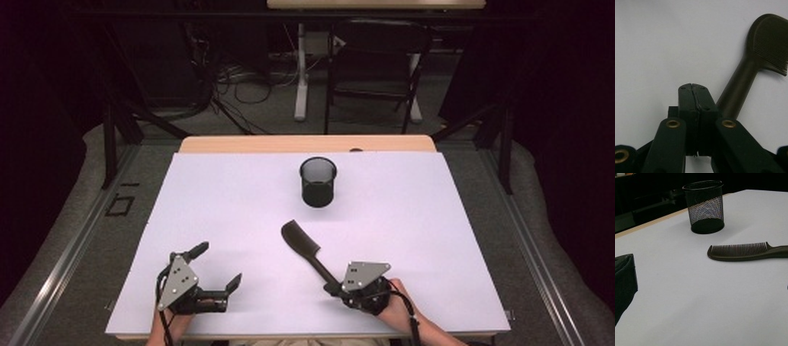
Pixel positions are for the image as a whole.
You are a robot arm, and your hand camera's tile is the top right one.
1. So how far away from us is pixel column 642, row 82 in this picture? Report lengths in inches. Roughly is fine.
6 inches
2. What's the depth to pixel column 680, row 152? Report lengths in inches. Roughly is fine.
2 inches
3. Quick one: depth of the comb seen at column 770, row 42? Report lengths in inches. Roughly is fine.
8 inches
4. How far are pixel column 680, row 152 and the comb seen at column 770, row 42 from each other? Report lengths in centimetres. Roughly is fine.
18 centimetres
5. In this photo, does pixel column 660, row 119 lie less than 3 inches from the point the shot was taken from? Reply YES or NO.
NO
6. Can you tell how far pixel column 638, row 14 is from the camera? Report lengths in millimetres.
196 millimetres
